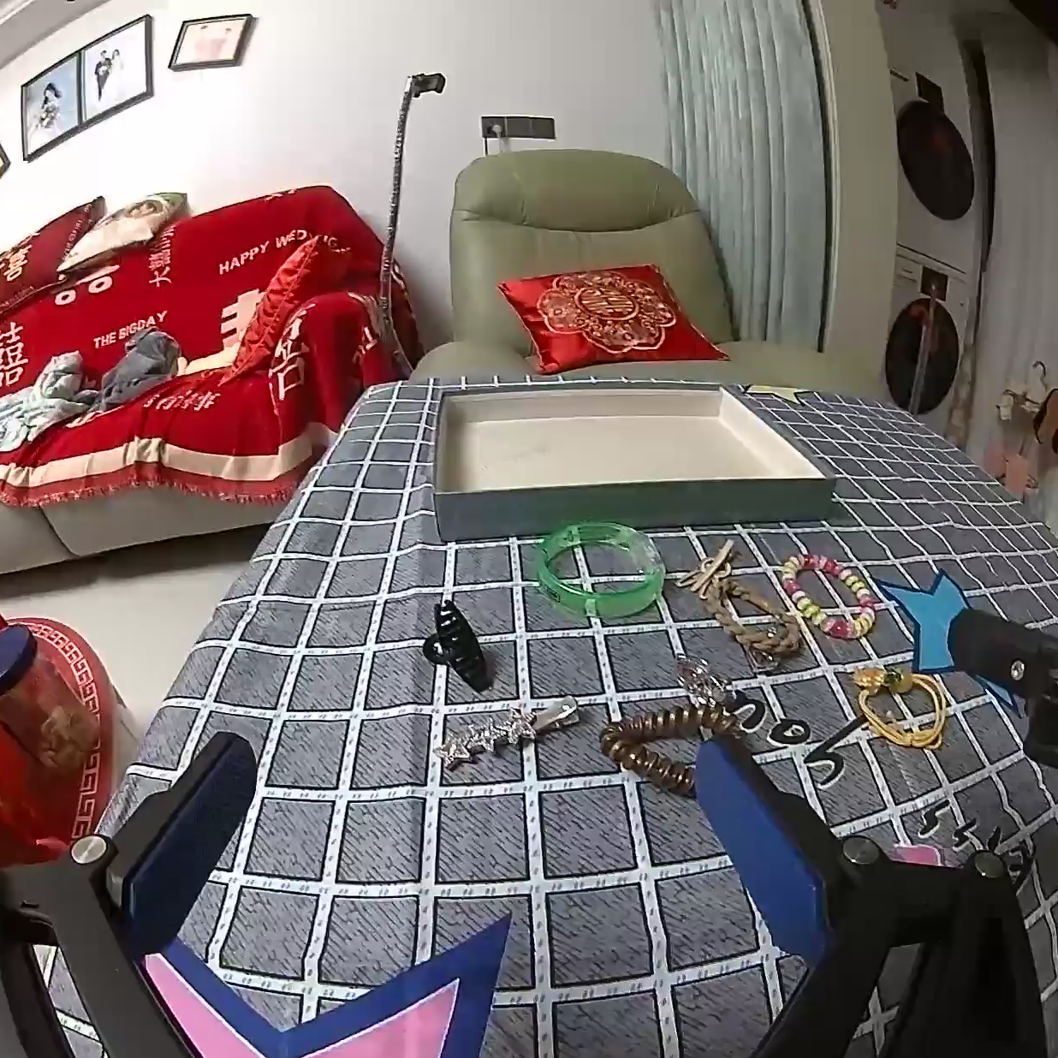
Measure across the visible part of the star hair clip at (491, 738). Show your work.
True span ≈ 6.4 cm
Opposite edges: (442, 758), (578, 704)
Apparent span = √((578 − 442)² + (758 − 704)²) = 146 px
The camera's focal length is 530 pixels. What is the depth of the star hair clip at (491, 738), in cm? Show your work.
Depth = focal length × true span ÷ apparent span = 530 × 6.4 ÷ 146 = 23.2 cm
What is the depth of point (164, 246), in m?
1.253
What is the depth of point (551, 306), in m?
1.063
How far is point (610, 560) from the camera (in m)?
0.315
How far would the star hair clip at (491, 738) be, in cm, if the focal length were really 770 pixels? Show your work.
Depth = focal length × true span ÷ apparent span = 770 × 6.4 ÷ 146 = 33.8 cm
